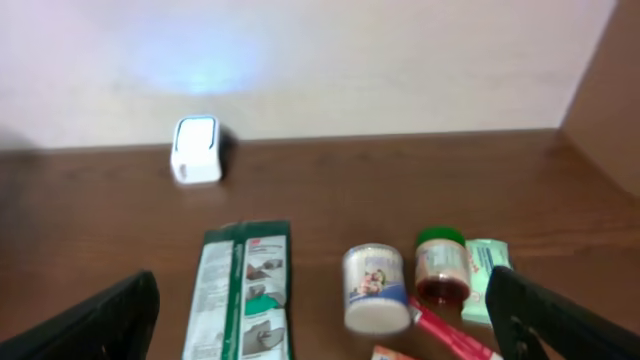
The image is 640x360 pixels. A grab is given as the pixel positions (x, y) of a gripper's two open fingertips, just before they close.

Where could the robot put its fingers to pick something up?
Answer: [[336, 288], [409, 287]]

